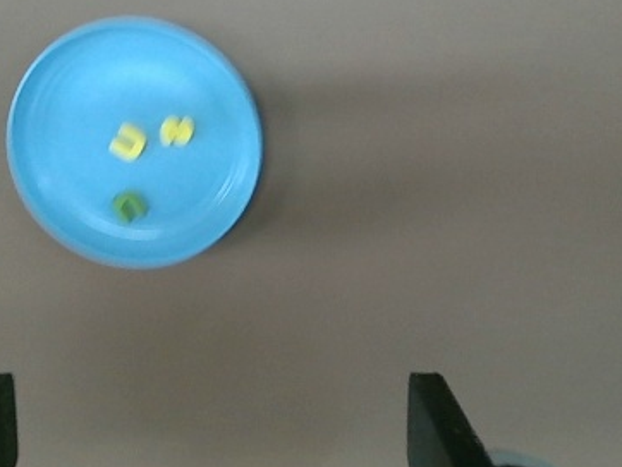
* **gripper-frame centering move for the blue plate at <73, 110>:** left by 0.137 metres, up by 0.050 metres
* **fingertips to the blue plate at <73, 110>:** 0.402 metres
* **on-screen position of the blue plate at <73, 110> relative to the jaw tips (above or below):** above
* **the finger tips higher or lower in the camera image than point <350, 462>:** higher
